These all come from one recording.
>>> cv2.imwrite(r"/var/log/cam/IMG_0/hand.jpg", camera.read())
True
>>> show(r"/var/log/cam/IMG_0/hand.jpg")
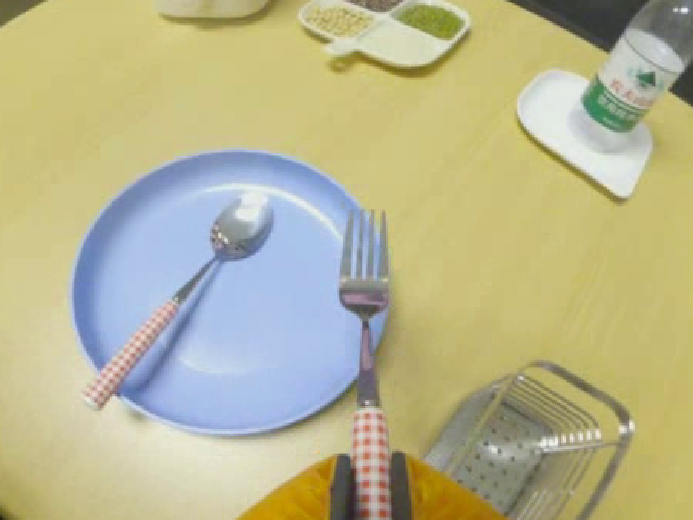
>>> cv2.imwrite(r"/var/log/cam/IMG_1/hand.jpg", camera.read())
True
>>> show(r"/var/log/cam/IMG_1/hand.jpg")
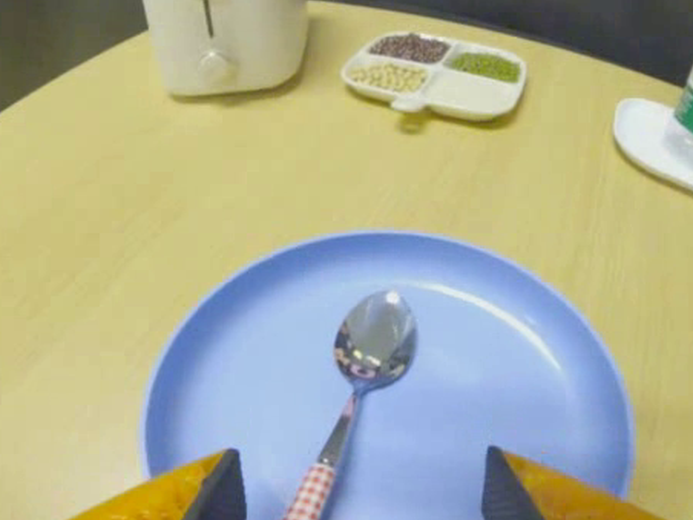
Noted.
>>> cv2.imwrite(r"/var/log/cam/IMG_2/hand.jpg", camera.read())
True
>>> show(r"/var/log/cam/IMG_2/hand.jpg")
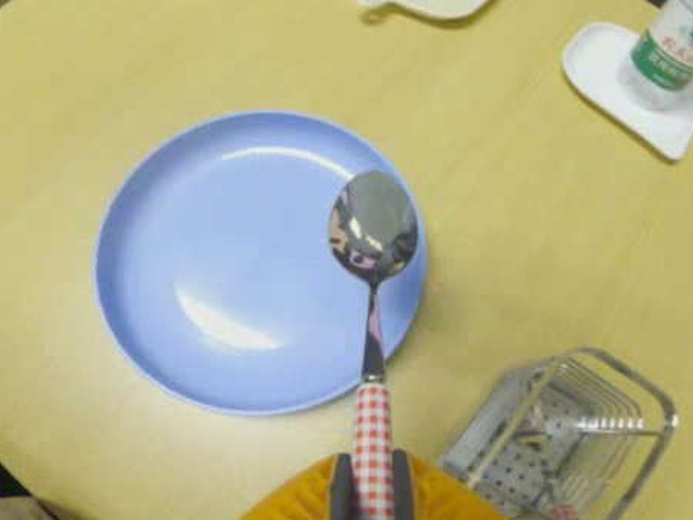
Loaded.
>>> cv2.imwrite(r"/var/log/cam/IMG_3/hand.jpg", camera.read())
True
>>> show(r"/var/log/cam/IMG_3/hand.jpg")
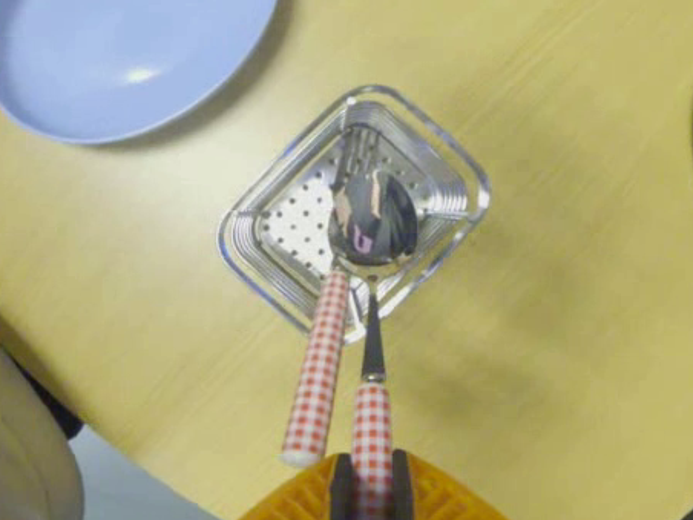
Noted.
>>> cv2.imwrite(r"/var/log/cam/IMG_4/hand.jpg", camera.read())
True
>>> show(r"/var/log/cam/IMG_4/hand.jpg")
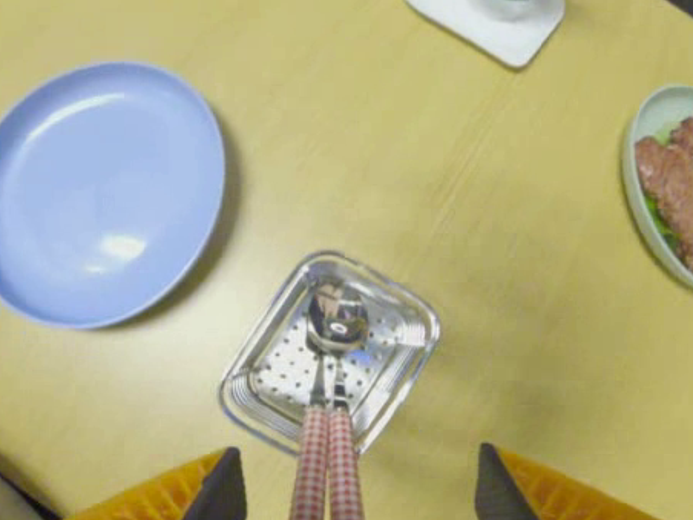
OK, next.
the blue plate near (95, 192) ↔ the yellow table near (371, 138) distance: 20.8 cm
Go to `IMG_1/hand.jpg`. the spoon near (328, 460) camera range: 18.0 cm
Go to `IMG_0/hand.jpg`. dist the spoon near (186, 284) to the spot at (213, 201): 8.1 cm
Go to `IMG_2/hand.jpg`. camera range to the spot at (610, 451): 26.7 cm
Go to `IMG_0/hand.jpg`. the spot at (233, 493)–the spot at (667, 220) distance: 44.3 cm
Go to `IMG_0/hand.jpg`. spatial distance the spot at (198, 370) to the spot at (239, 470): 7.7 cm
